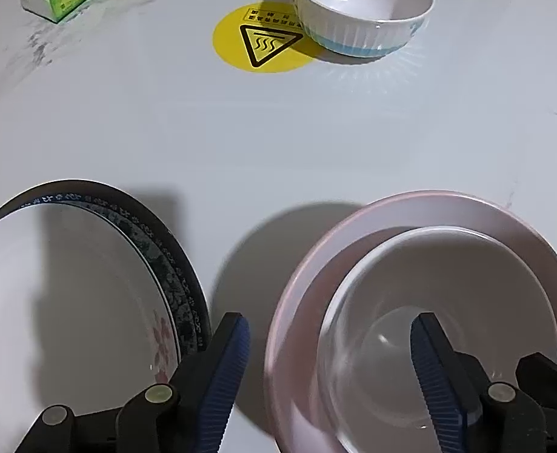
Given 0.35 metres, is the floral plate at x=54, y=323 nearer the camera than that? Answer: yes
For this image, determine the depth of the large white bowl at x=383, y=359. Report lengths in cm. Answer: 16.7 centimetres, roughly.
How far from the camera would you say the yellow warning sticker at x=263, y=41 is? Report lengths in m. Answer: Somewhere near 0.290 metres.
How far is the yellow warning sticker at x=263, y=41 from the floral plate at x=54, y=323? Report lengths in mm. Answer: I get 266 millimetres.
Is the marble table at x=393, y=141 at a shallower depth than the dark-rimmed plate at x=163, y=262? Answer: no
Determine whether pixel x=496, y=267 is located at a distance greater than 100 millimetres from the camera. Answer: yes
